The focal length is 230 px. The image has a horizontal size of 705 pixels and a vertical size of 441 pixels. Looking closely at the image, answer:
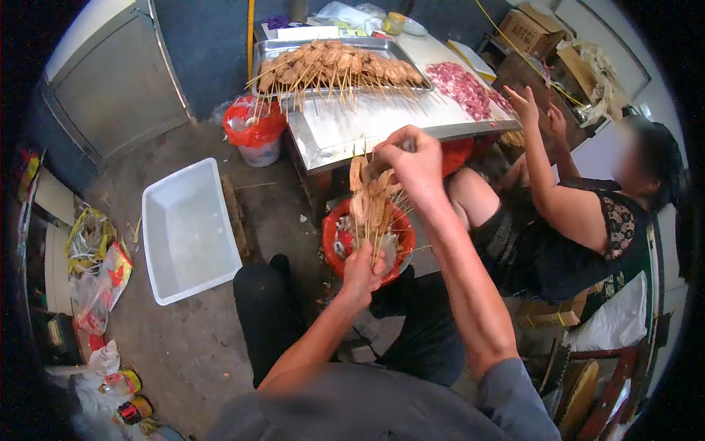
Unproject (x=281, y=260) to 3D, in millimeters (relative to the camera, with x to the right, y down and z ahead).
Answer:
(-258, 128, 801)

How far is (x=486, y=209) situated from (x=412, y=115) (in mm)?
360

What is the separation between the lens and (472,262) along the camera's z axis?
25.0cm

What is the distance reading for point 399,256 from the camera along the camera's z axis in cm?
64.7

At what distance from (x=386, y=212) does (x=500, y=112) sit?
25.69 inches

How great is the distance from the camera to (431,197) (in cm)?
25.9

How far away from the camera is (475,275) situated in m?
0.248

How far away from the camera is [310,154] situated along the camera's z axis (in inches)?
16.54

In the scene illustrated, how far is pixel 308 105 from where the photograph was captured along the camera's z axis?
18.07 inches

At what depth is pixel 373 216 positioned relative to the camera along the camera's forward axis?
442 millimetres

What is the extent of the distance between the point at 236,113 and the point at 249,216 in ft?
1.434

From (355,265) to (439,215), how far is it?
194 mm

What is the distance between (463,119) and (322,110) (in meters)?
0.401

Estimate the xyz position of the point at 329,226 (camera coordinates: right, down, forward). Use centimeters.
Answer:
(-5.9, 0.1, 63.0)

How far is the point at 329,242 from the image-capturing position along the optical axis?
627mm

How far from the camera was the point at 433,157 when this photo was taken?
269 millimetres

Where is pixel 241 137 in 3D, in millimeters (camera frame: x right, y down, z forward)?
(-382, -310, 675)
